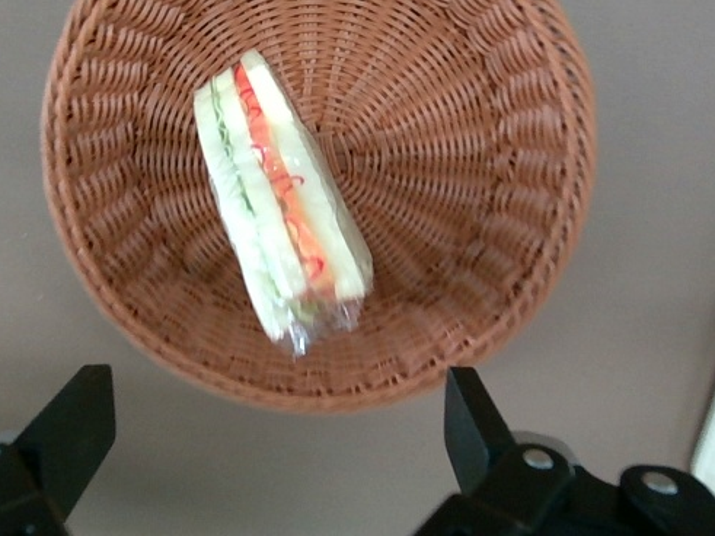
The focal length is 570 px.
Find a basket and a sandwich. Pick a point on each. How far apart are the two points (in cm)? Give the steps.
Basket: pixel (468, 56), depth: about 33.0 cm
Sandwich: pixel (280, 201), depth: about 26.4 cm
Difference in the image plane: about 13.4 cm
Depth difference = 33.0 - 26.4 = 6.6 cm
Distance = sqrt(difference in the image plane^2 + depth difference^2) = sqrt(13.4^2 + 6.6^2) = 14.9 cm
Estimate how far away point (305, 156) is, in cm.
27.3
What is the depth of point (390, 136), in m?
0.34
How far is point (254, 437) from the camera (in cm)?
40.2
